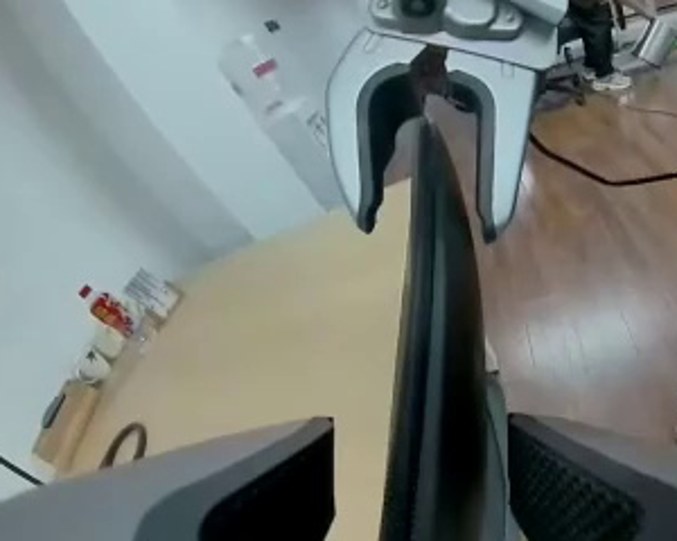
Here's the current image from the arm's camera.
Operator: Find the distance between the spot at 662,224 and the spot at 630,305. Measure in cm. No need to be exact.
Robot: 41 centimeters
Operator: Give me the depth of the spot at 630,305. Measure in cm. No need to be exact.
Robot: 85 centimeters
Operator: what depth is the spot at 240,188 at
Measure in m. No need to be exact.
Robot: 1.38 meters
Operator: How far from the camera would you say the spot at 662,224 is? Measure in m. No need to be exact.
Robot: 0.91 meters
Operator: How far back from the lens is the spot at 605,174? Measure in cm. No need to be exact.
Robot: 123 centimeters
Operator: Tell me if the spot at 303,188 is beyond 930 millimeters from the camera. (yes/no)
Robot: Yes
